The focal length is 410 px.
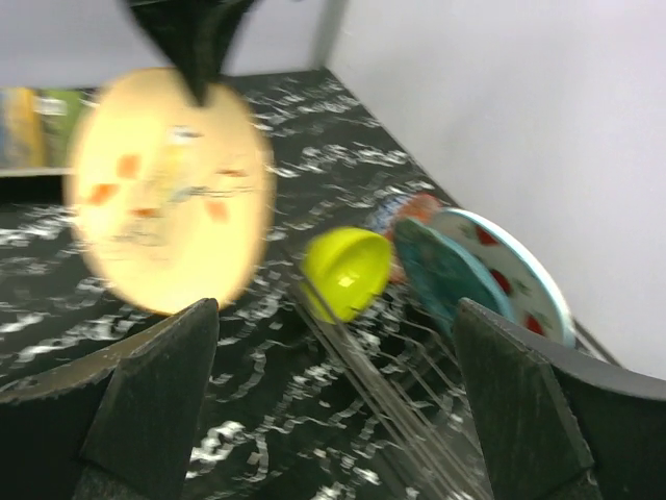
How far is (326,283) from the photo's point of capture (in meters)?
0.460

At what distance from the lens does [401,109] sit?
2.464 feet

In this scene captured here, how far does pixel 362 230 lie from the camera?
0.434m

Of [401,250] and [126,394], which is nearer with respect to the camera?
[126,394]

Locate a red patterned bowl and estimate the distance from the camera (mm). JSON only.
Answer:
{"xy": [411, 208], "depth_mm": 483}

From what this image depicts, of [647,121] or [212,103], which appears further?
[647,121]

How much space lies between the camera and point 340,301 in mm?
466

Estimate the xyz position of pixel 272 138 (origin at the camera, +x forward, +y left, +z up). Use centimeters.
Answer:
(66.6, 10.6, 19.0)

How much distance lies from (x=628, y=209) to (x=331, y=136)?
46.0cm

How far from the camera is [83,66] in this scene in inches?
23.33

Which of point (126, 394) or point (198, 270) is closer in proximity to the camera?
point (126, 394)

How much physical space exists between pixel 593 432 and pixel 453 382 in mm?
468

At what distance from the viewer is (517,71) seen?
1.863 ft

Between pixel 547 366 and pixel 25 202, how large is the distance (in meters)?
0.554

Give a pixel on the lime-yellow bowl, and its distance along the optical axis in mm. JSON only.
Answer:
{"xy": [349, 271], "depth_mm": 473}

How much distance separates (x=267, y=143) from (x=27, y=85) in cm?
34.3

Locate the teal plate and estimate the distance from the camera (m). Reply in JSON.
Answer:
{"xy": [442, 271], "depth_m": 0.456}

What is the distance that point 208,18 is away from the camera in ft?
0.788

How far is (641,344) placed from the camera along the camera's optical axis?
22.19 inches

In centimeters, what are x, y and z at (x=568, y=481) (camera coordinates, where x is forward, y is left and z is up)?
(7.5, -4.3, -4.2)
